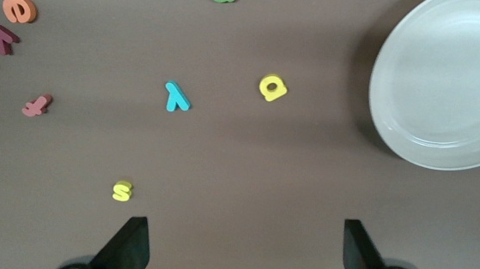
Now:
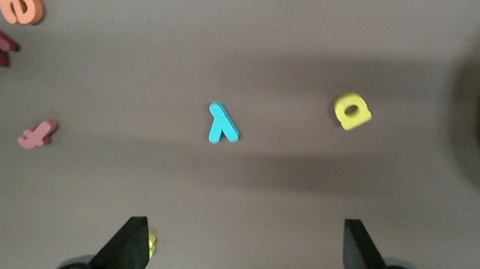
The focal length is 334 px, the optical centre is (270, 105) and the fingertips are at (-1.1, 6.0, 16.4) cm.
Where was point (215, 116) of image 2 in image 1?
[170, 91]
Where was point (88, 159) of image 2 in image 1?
[76, 125]
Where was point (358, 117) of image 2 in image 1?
[277, 92]
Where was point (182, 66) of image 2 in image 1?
[144, 54]
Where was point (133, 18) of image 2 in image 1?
[105, 18]
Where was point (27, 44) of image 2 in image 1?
[26, 38]
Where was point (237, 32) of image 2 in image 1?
[183, 28]
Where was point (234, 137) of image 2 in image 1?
[186, 107]
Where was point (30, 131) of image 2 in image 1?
[31, 103]
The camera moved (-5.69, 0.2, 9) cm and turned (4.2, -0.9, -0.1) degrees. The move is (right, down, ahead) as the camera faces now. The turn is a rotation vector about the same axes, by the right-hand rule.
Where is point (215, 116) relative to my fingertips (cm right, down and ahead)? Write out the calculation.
Same point in image 1: (170, 91)
Lens distortion: small
Corrected for the turn = (170, 91) rotated by (-4.2, 0.9, 0.1) degrees = (176, 115)
Disparity in x = 176 - 215 = -39 px
Pixels from centre = 176 - 270 = -94 px
Depth = (focal length * move right - pixels from centre * move ahead) / disparity = (334 * (-5.69) - (-94) * 9) / (-39) = (-1900.46 - (-846)) / (-39) = -1054.46 / (-39) = 27.0 cm
Right of the camera = (x - centre x) * depth / focal length = (215 - 270) * 27.0 / 334 = -4.4 cm
Down from the camera = (y - centre y) * depth / focal length = (116 - 105) * 27.0 / 334 = 0.9 cm
Offset = (right, down, depth) - fingertips = (-4.4, 0.9, 27.0) - (-1.1, 6.0, 16.4) = (-3.3, -5.1, 10.6) cm
Would the fingertips close on that exact spot? no
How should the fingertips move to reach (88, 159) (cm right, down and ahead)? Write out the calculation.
Same point in image 1: (76, 125)
Lens distortion: small, but there's too little parallax to triangulate reliably
Estimated depth: about 28.4 cm
Right of the camera: about -15.7 cm
Down from the camera: about 4.7 cm
Offset = (right, down, depth) - fingertips = (-15.7, 4.7, 28.4) - (-1.1, 6.0, 16.4) = (-14.6, -1.3, 12.0) cm
Would the fingertips close on that exact spot? no
